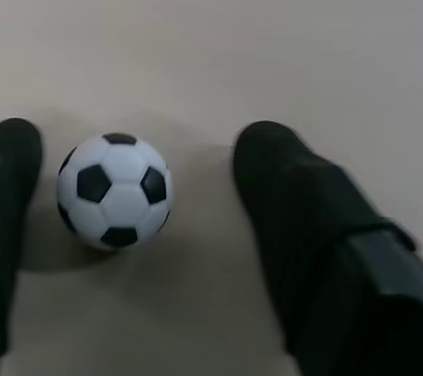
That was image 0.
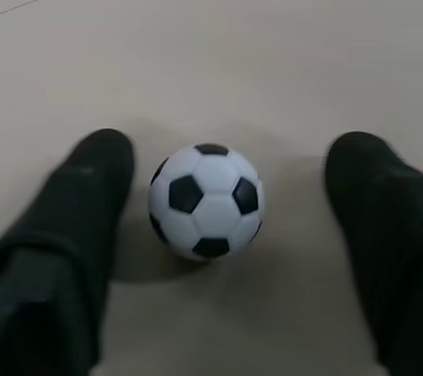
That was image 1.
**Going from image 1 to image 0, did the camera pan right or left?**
right

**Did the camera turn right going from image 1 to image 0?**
yes

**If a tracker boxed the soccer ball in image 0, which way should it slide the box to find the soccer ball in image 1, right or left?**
right

